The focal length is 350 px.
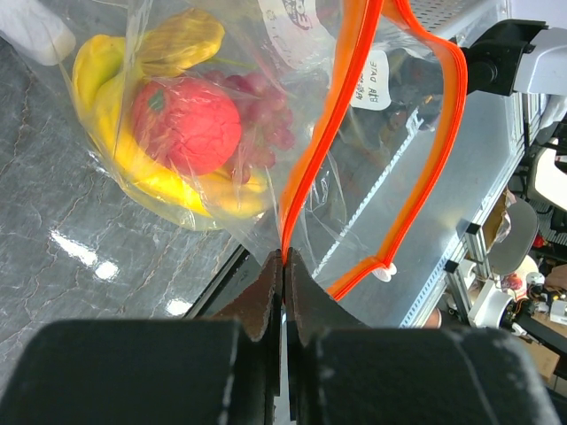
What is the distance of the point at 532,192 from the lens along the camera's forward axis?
2.599 m

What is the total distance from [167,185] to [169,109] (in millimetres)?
56

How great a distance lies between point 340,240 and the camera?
51.4cm

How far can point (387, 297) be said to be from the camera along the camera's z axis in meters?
0.668

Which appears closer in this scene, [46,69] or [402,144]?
[46,69]

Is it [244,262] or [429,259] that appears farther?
[429,259]

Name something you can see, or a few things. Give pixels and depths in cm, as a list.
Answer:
- red fruit (187, 124): 20.8 cm
- banana (134, 169): 22.8 cm

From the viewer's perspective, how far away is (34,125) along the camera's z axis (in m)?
0.243

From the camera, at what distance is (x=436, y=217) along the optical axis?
710 mm

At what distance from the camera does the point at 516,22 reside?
16.41 inches

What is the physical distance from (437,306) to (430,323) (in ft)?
0.159

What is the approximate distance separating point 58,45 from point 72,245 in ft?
0.493

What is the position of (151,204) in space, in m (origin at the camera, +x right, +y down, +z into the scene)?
(-0.117, -0.009, 0.295)

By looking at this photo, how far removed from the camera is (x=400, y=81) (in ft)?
1.618

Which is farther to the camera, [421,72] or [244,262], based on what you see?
[421,72]

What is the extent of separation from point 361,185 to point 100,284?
35.7 centimetres

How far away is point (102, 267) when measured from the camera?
302mm

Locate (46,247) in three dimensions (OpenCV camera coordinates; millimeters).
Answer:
(-189, 26, 269)
